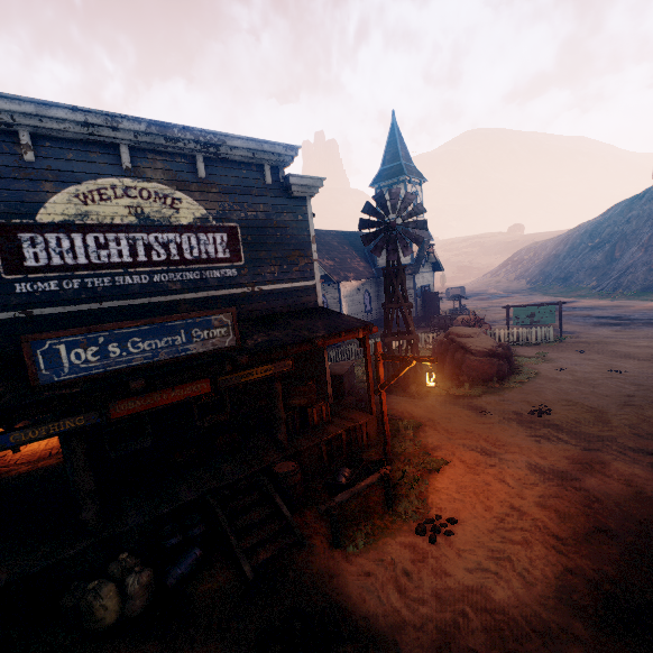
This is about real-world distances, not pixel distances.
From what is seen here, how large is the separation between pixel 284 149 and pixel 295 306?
4427 millimetres

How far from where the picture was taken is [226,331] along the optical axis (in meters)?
7.52

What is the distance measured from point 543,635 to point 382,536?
285 cm

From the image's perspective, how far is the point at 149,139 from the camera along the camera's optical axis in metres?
8.18

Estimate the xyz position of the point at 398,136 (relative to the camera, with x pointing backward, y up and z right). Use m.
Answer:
(-33.75, 17.50, 6.66)

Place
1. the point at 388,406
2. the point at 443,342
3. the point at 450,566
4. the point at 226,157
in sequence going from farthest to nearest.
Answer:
the point at 443,342 → the point at 388,406 → the point at 226,157 → the point at 450,566

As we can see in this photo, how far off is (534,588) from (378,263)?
31.5 metres

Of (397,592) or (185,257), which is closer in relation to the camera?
(397,592)

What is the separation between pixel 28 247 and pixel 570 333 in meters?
27.2

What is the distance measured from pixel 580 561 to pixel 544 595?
3.52 feet

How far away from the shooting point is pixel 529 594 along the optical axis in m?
5.37

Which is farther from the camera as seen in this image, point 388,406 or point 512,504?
point 388,406

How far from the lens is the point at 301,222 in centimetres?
1106

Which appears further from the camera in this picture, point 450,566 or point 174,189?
point 174,189

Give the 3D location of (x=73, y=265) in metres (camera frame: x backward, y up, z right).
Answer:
(-7.49, 1.26, -5.26)

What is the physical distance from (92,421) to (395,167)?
33075 millimetres

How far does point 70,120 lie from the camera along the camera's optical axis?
23.7 feet

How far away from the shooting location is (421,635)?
4910 millimetres

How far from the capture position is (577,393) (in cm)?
1319

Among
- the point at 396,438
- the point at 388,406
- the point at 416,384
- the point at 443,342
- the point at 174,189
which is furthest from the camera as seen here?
the point at 443,342

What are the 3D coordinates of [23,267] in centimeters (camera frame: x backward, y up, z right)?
(-699, 114, -589)

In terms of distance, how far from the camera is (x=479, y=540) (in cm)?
656

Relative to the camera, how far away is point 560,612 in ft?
16.6
